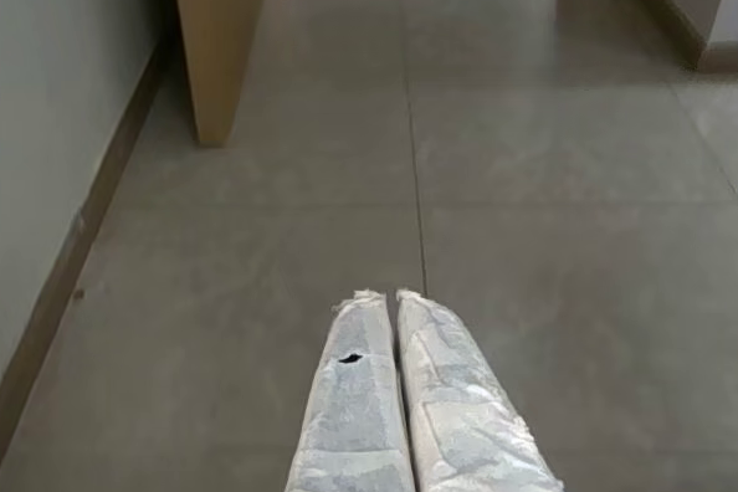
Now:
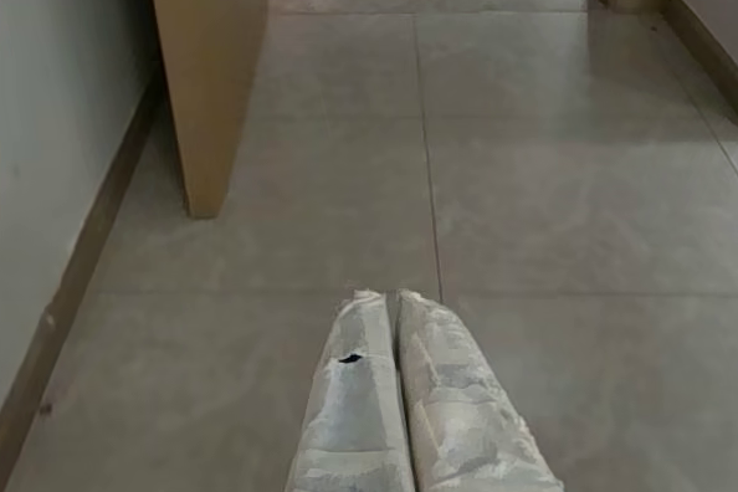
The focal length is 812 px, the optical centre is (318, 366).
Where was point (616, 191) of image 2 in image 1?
[576, 126]
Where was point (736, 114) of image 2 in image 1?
[685, 62]
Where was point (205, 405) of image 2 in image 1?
[216, 290]
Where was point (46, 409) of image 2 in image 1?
[79, 294]
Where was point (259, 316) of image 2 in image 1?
[261, 223]
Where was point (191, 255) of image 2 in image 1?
[202, 178]
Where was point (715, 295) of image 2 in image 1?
[656, 204]
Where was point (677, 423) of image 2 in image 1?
[617, 299]
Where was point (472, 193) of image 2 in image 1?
[448, 128]
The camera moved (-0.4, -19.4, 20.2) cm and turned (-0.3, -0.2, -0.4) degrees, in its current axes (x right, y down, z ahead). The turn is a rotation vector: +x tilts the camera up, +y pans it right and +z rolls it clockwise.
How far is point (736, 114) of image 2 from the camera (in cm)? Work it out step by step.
In image 1: (685, 62)
Lens distortion: small
With the camera's turn undone = (685, 62) rotated by (0.3, 0.2, 0.4) degrees = (691, 59)
Shift in y = 59 - 114 = -55 px
Pixels from centre = 59 - 366 = -307 px
Depth = (focal length × move down - pixels from centre × move ahead) / shift = (812 × (-19.4) - (-307) × 20.2) / (-55) = (-15752.8 - (-6201.4)) / (-55) = -9551.4 / (-55) = 173.7 cm
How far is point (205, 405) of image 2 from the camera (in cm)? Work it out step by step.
In image 1: (216, 290)
Lens distortion: small
With the camera's turn undone = (216, 290) rotated by (0.3, 0.2, 0.4) degrees = (219, 285)
Shift in y = 285 - 405 = -120 px
Pixels from centre = 285 - 366 = -81 px
Depth = (focal length × move down - pixels from centre × move ahead) / shift = (812 × (-19.4) - (-81) × 20.2) / (-120) = (-15752.8 - (-1636.2)) / (-120) = -14116.6 / (-120) = 117.6 cm
